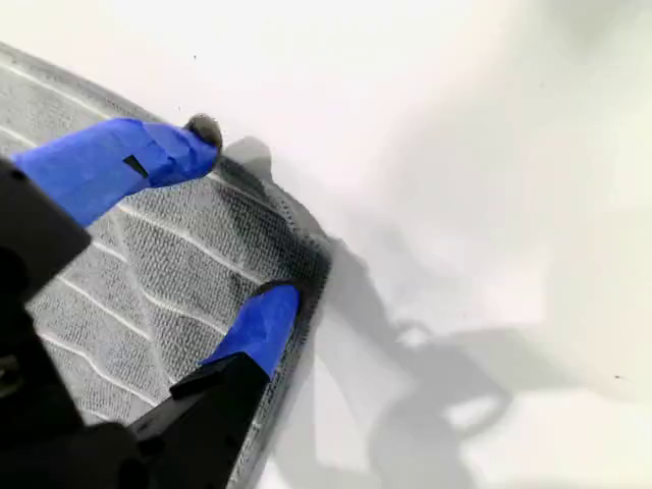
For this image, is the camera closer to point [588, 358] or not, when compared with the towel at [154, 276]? yep
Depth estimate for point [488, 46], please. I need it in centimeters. 12.0 centimeters
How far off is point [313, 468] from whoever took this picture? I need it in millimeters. 176 millimeters
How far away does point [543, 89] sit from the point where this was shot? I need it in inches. 4.7 inches
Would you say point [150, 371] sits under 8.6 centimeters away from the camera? nope
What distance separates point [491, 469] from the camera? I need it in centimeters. 15.1 centimeters
